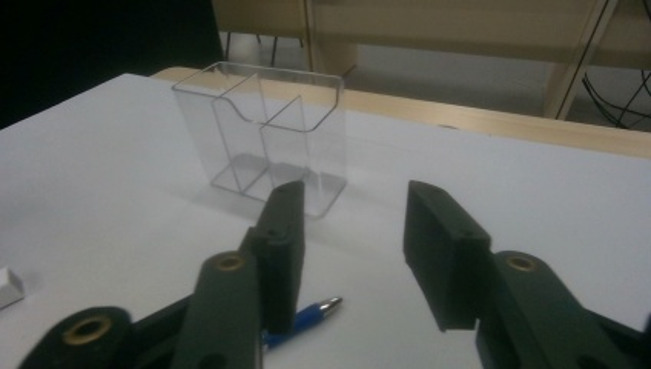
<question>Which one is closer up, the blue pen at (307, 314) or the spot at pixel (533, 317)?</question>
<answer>Of the two, the blue pen at (307, 314) and the spot at pixel (533, 317), the one nearest the camera is the spot at pixel (533, 317).</answer>
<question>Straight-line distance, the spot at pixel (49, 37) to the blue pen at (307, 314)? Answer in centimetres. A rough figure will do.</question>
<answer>distance from the spot at pixel (49, 37) to the blue pen at (307, 314) is roughly 117cm</answer>
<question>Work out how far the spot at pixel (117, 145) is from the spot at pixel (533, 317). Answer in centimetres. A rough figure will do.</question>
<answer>From the spot at pixel (117, 145) to the spot at pixel (533, 317) it is 46cm.</answer>
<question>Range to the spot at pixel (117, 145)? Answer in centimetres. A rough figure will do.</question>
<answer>The spot at pixel (117, 145) is at a depth of 40cm.</answer>
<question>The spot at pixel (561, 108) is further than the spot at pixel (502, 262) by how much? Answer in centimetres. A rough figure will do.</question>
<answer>In this image, the spot at pixel (561, 108) is behind the spot at pixel (502, 262) by roughly 138cm.</answer>
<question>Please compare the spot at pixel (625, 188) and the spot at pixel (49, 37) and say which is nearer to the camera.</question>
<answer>Of the two, the spot at pixel (625, 188) and the spot at pixel (49, 37), the one nearest the camera is the spot at pixel (625, 188).</answer>
